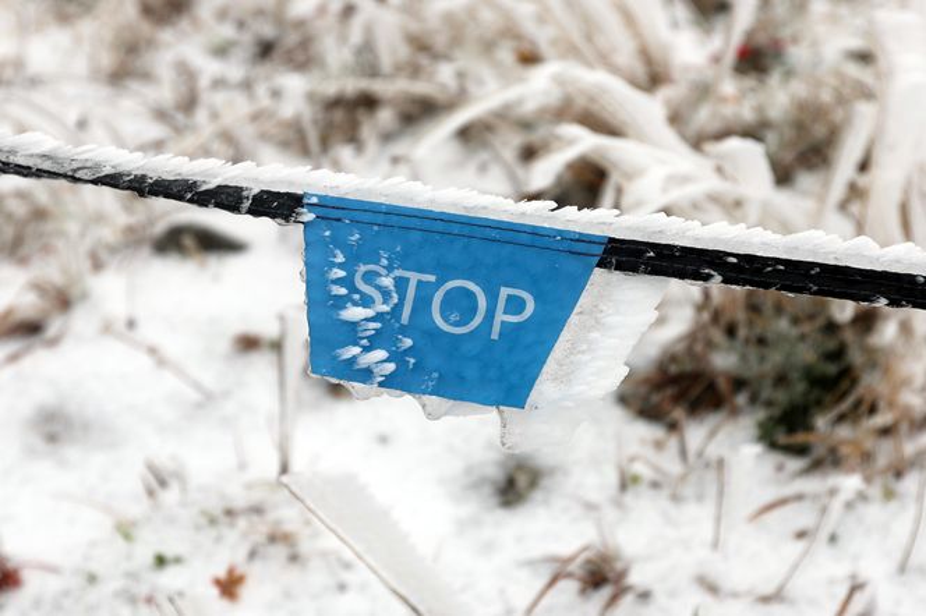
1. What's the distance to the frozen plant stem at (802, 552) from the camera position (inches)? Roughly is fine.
45
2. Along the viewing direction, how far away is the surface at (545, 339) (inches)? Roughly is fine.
29
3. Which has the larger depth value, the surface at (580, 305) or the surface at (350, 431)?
surface at (350, 431)
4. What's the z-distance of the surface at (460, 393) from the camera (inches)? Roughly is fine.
29
